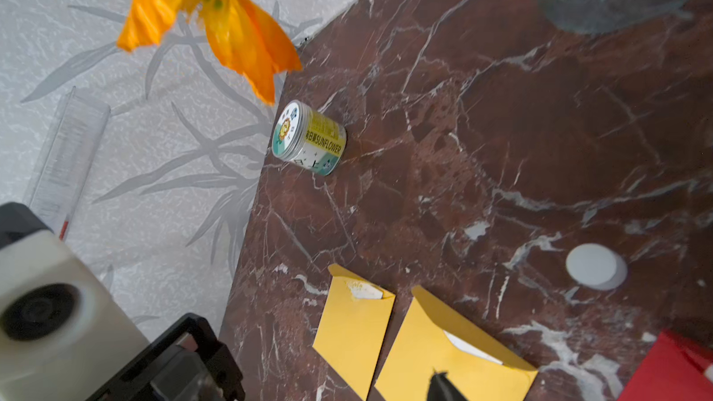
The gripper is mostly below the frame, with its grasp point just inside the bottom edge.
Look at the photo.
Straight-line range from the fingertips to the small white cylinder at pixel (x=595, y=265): 0.187 m.
